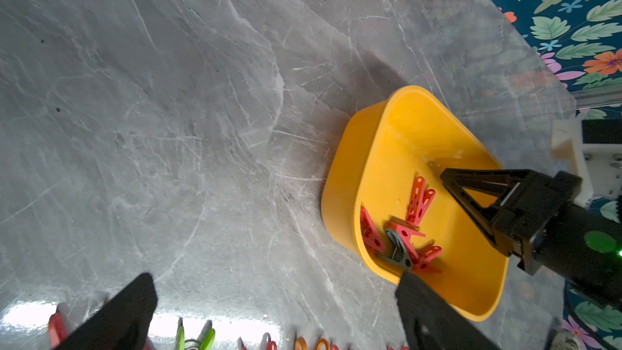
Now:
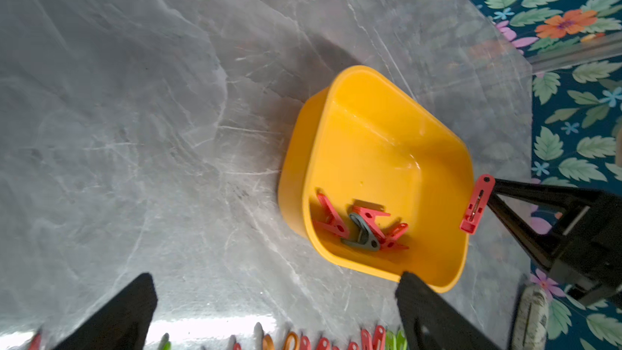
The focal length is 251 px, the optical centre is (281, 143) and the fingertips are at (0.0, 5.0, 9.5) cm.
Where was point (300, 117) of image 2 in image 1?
[348, 129]
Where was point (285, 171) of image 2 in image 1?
[330, 179]
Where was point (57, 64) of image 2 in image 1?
[144, 60]
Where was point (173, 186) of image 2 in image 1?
[229, 182]
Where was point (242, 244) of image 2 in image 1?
[284, 245]
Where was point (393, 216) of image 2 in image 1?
[427, 237]
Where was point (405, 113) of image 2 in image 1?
[452, 135]
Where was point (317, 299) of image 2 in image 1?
[348, 310]
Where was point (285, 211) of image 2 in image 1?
[328, 218]
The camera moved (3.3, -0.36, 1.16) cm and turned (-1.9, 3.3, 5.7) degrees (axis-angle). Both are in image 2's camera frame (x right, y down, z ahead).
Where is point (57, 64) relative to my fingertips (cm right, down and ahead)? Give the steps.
Match in image 1: (144, 60)
Lens distortion: small
Without the rotation = (144, 60) rotated by (1.9, -3.3, -5.7) degrees = (114, 63)
Shift in x = 114 − 57 = 57 px
Pixels from centre = 114 − 281 = -167 px
Depth = (focal length × move right − pixels from centre × move ahead) / shift = (251 × 3.3 − (-167) × 1.16) / 57 = (828.3 − (-193.72)) / 57 = 1022.02 / 57 = 17.9 cm
Right of the camera ≈ -16.0 cm
Down from the camera ≈ -5.3 cm
Offset = (right, down, depth) − fingertips = (-16.0, -5.3, 17.9) − (0.0, 5.0, 9.5) = (-16.0, -10.3, 8.4) cm
Is that point where the fingertips would close? no
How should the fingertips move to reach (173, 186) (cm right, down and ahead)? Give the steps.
Match in image 1: (229, 182)
Lens distortion: small
Without the rotation = (229, 182) rotated by (1.9, -3.3, -5.7) degrees = (218, 180)
Shift in x = 218 − 173 = 45 px
Pixels from centre = 218 − 281 = -63 px
Depth = (focal length × move right − pixels from centre × move ahead) / shift = (251 × 3.3 − (-63) × 1.16) / 45 = (828.3 − (-73.08)) / 45 = 901.38 / 45 = 20.0 cm
Right of the camera ≈ -8.6 cm
Down from the camera ≈ 3.2 cm
Offset = (right, down, depth) − fingertips = (-8.6, 3.2, 20.0) − (0.0, 5.0, 9.5) = (-8.6, -1.8, 10.5) cm
Is that point where the fingertips would close? no
